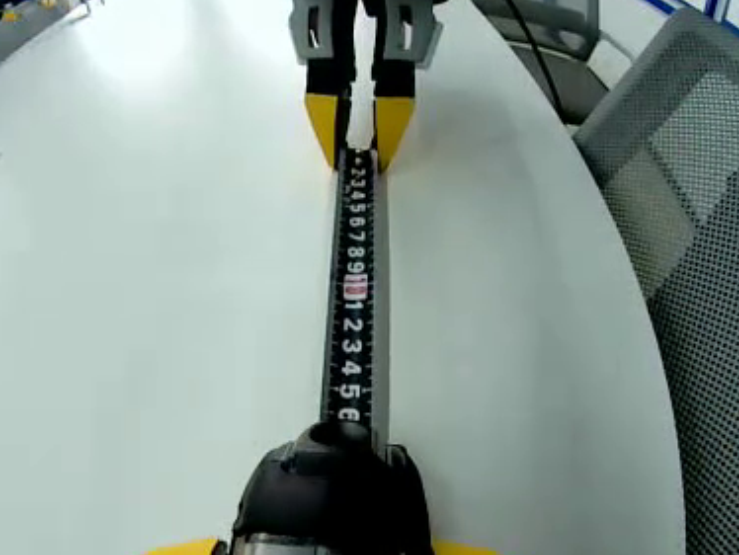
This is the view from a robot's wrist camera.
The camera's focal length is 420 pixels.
1. How far back from the lens is pixel (12,451)? Measure in inches. Answer in JSON.
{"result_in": 5.8}
2. Give the depth of pixel (166,311) relative to the camera. Measure in inches. Answer in JSON.
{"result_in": 7.9}
3. Depth estimate for pixel (396,119), please. Measure in inches. Answer in JSON.
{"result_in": 9.1}
4. Measured from the camera, is pixel (411,245) farther than pixel (344,394)? Answer in JSON.
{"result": true}
5. Estimate how far from the lens pixel (575,368) is. Measure in inches. Answer in JSON.
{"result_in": 7.3}
6. If I'm looking through this camera, how far away is pixel (315,18)? Measure in inches. Answer in JSON.
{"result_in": 8.5}
7. What is the Euclidean distance between pixel (166,311) and pixel (315,18)? Measure in inches. Answer in JSON.
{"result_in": 7.4}
